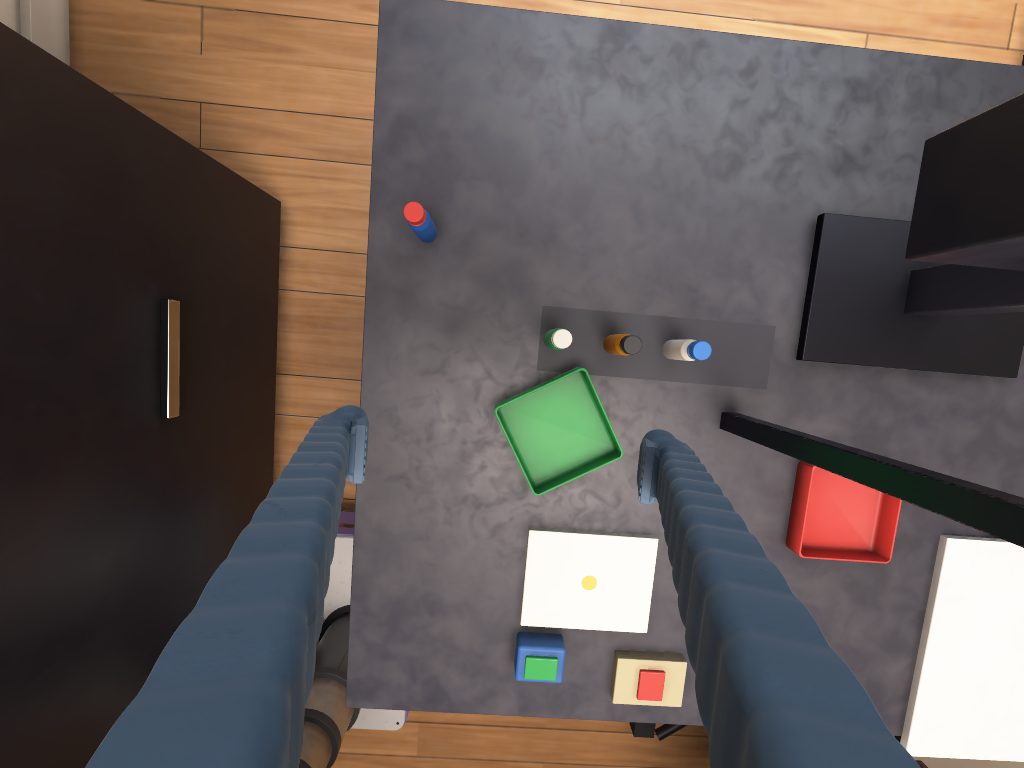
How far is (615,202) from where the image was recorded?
0.534 meters

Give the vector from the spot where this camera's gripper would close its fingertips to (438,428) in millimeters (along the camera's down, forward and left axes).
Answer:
(13, 257, 94)

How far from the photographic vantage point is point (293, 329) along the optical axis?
128.1cm

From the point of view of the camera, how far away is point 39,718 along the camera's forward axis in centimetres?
65.5

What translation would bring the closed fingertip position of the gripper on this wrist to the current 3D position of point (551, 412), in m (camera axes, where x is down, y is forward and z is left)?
(-0.009, 0.256, -0.059)

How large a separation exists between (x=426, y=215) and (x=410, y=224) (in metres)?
0.021

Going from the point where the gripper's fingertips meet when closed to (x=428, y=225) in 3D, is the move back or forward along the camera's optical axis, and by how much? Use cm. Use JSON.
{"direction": "forward", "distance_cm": 17.4}

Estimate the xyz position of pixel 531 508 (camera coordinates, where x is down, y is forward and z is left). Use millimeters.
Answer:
(172, 571, -27)

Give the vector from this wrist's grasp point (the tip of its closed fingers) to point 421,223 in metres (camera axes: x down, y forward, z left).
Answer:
(-0.226, 0.161, 0.096)

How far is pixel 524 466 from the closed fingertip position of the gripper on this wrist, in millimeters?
269

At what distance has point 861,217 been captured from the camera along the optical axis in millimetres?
529

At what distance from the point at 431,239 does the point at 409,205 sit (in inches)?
3.03

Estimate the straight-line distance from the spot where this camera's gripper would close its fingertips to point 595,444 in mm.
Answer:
290

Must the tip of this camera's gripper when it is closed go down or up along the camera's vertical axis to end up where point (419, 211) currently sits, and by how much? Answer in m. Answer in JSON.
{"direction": "up", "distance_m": 0.233}

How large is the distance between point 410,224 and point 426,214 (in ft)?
0.070

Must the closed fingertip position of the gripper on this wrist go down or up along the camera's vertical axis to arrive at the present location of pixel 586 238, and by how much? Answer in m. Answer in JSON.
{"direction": "up", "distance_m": 0.237}

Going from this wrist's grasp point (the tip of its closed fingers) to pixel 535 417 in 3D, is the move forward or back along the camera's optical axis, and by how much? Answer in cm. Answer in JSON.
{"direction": "forward", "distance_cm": 25.6}

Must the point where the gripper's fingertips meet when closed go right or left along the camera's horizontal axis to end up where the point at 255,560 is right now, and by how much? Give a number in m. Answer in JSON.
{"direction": "left", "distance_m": 0.055}

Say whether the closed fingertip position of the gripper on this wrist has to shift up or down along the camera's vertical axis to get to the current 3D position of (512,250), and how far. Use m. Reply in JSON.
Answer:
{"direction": "up", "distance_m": 0.221}

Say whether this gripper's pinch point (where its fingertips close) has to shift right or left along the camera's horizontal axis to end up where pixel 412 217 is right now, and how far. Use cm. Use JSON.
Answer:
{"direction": "left", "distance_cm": 10.2}
